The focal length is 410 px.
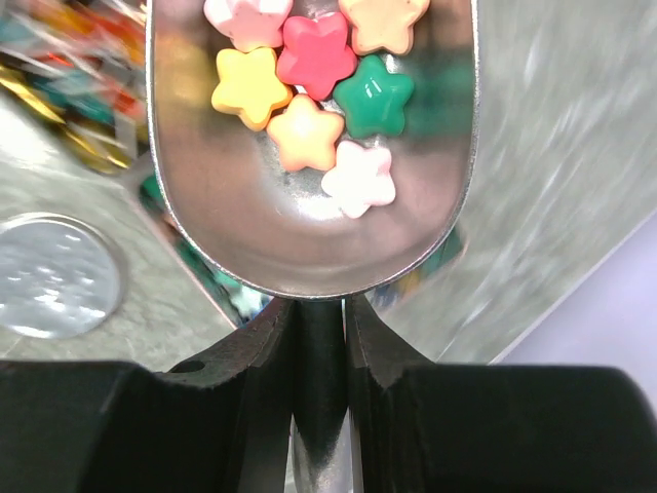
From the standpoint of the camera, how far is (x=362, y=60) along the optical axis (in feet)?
0.342

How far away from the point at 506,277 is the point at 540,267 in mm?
38

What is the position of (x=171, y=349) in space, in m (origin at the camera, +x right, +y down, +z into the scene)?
(-0.128, 0.081, 0.310)

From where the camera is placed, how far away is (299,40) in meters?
0.098

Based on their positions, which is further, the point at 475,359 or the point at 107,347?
the point at 475,359

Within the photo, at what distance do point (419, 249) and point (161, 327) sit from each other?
0.258 meters

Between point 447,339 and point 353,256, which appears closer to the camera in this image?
point 353,256

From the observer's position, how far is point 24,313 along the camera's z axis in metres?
0.265

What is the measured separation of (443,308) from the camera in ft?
1.204

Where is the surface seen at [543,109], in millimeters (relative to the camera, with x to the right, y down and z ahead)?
(176, -115, 340)

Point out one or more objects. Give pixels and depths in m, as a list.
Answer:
- metal scoop (309, 241): 0.117 m

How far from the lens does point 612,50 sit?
0.343 meters

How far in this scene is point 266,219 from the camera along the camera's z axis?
116 mm

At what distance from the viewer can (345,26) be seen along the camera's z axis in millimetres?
99

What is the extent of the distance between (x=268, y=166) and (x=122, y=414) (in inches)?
3.63

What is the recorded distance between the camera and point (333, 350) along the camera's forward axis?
111 millimetres

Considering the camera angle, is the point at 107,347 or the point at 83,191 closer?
the point at 83,191

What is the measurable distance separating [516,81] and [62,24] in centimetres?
32.0
